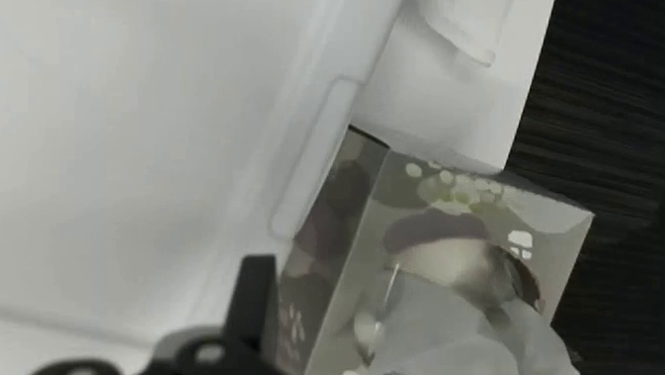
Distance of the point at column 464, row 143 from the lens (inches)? 16.8 in.
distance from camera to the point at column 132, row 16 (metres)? 0.210 m.
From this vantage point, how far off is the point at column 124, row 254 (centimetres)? 22.6 cm.
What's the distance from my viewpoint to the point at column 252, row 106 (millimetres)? 230 mm.
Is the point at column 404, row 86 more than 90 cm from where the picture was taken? No.
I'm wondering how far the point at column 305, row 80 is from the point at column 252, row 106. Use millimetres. 19 mm.
